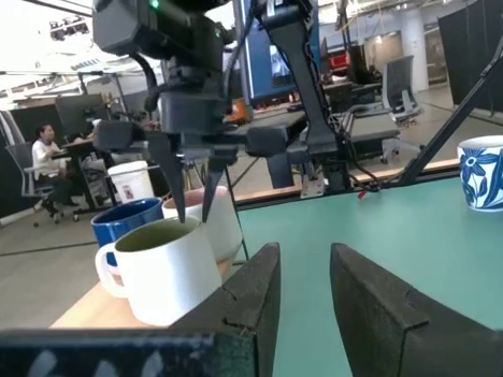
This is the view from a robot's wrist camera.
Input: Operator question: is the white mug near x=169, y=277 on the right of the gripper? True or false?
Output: false
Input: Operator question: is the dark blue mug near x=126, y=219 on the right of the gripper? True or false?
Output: false
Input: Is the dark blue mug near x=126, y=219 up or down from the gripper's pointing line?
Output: down
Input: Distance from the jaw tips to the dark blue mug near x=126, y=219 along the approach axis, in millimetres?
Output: about 343 millimetres
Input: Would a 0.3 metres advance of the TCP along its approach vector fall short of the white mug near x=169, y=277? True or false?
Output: false
